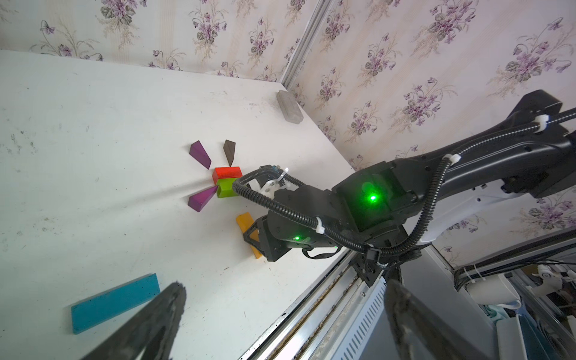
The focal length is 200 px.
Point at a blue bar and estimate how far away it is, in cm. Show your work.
Pixel: (115, 302)
Opposite edges: (108, 289), (118, 314)
Apparent size = sqrt((118 - 108)**2 + (314 - 289)**2) = 27 px
True size ~ 3.4 cm
Distance from the camera = focal length * true size / apparent size = 200 * 3.4 / 27 = 25.2 cm
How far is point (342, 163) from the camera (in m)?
0.79
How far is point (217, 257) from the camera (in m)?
0.37
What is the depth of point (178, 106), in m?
0.55
